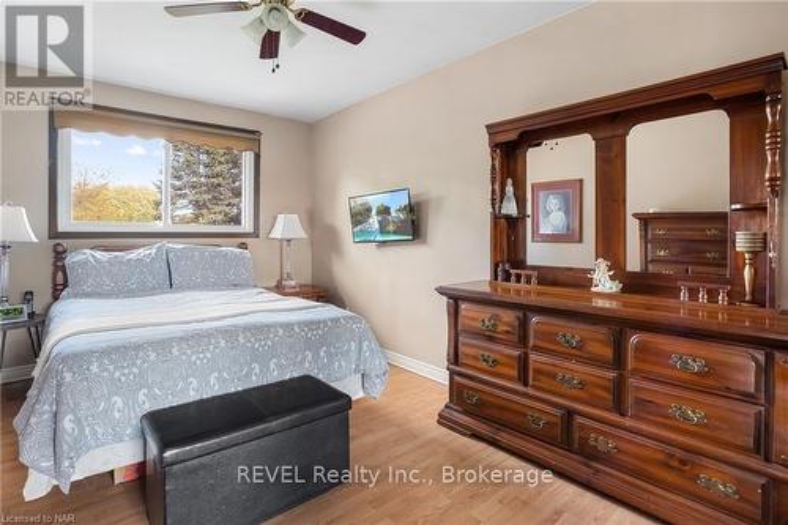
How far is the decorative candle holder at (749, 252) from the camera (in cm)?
189.3
